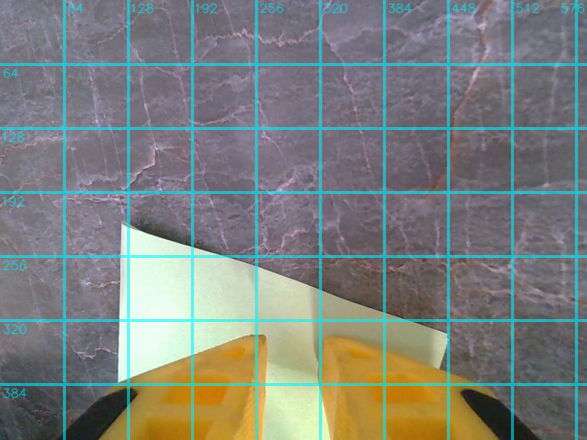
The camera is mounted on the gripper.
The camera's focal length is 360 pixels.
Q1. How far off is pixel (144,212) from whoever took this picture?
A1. approx. 11.1 centimeters

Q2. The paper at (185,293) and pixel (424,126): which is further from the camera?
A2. the paper at (185,293)

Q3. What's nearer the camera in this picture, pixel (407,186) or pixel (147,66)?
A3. pixel (407,186)

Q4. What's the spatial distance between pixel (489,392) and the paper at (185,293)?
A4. approx. 8.1 centimeters

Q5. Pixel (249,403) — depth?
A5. approx. 6.7 centimeters

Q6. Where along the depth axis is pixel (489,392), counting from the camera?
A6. approx. 6.4 centimeters

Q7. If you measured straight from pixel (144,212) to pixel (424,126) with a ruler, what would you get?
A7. approx. 8.4 centimeters

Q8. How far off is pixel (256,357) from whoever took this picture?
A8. approx. 7.7 centimeters

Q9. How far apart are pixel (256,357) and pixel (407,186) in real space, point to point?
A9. approx. 4.9 centimeters

